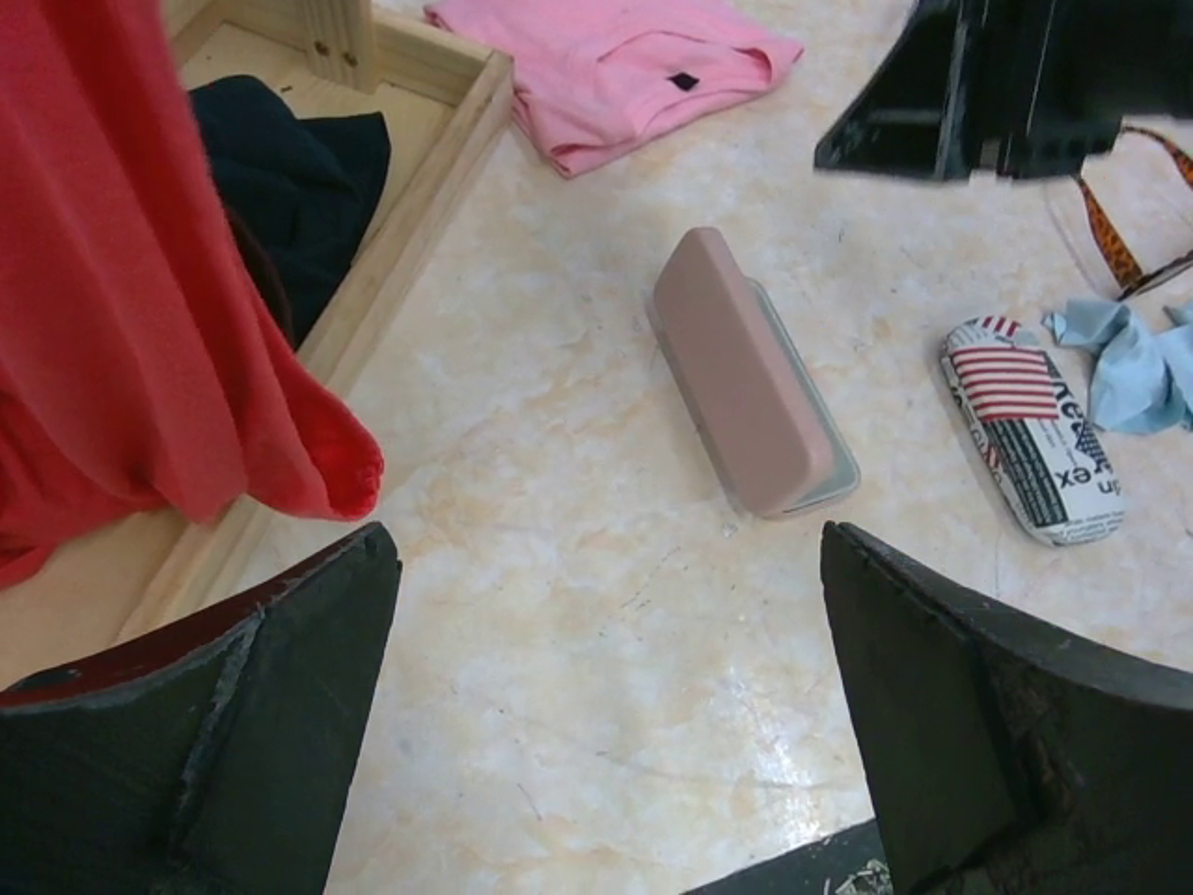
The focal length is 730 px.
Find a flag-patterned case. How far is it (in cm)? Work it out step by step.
Location: (1037, 442)
Endpoints: (970, 320), (1091, 541)
Size in pixels = √((1091 - 970)² + (541 - 320)²) = 252 px
True size ≈ 15.7 cm
Depth = focal length · true size / size in pixels = 730 · 15.7 / 252 = 45.5 cm
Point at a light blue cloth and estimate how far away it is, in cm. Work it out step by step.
Location: (1141, 392)
Endpoints: (1118, 304), (1118, 431)
Size in pixels = 431 - 304 = 127 px
True size ≈ 8.8 cm
Depth = focal length · true size / size in pixels = 730 · 8.8 / 127 = 50.6 cm
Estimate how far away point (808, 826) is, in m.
0.362
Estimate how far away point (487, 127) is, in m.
0.487
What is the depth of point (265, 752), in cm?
9.3
